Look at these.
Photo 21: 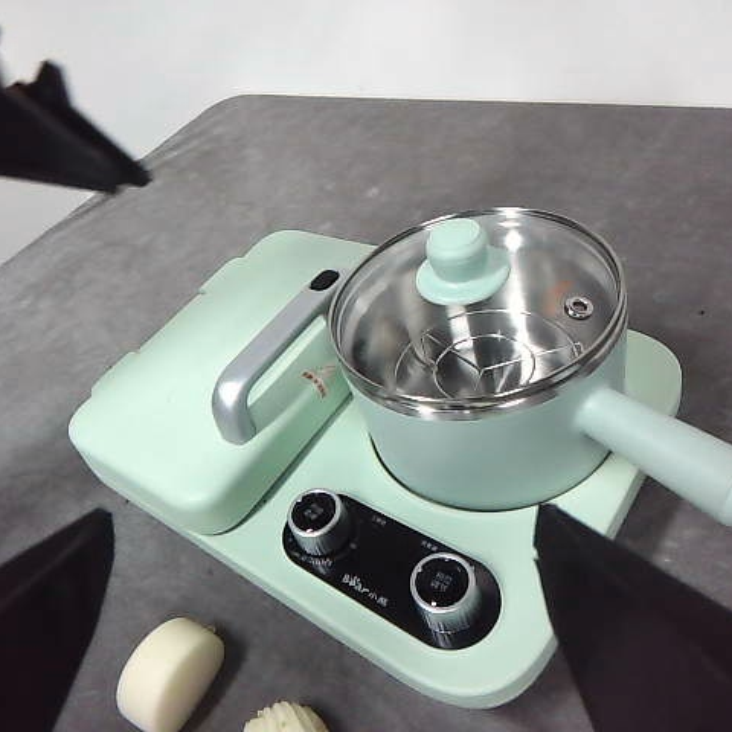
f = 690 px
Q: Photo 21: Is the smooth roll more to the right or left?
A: left
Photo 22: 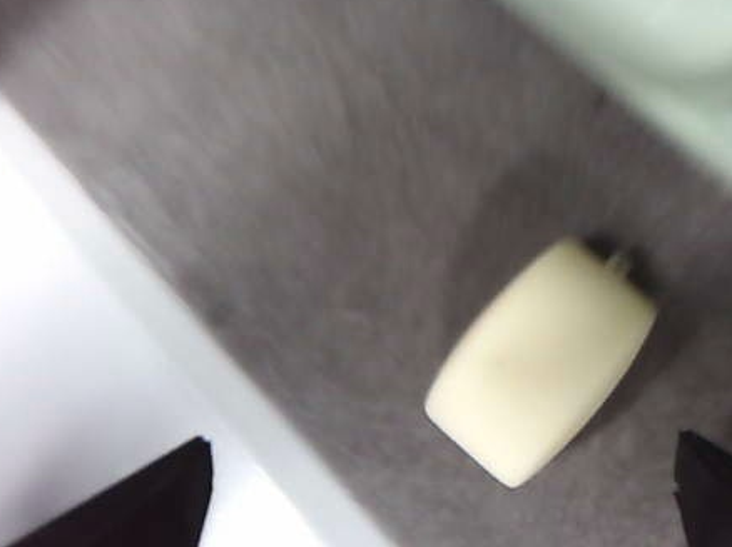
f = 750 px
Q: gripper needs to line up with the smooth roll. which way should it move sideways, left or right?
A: right
